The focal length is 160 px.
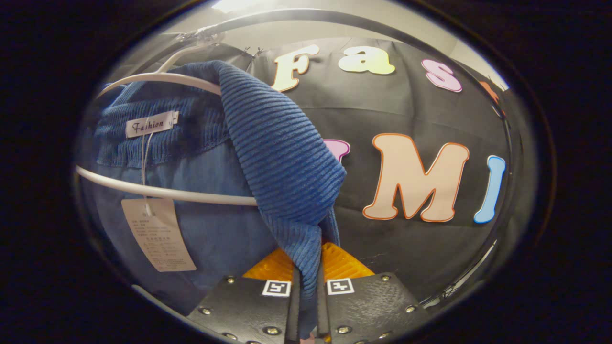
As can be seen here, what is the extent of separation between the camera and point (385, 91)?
1.338 feet

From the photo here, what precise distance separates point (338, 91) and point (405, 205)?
0.503 m

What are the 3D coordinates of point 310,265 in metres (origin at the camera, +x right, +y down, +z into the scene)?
(0.002, 0.062, 0.078)

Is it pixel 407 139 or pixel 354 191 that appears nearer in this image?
pixel 407 139

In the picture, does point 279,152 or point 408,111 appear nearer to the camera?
point 279,152

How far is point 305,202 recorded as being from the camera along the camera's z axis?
8.8 cm

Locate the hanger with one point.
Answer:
[162,193]

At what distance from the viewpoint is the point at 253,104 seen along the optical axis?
0.073m

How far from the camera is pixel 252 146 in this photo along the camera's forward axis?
3.05 inches

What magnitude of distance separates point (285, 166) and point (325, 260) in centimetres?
7.6

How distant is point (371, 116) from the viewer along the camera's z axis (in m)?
0.423

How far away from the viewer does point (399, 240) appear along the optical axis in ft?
1.315

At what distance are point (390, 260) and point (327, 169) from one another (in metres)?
0.547

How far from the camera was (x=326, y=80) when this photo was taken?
0.503 metres

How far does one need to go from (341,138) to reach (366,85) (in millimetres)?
267

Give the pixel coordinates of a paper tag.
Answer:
(158, 234)

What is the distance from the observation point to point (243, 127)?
0.245 ft

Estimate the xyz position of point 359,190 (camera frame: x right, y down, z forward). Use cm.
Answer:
(16.4, 5.4, 45.5)

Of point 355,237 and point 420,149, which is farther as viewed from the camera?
point 355,237
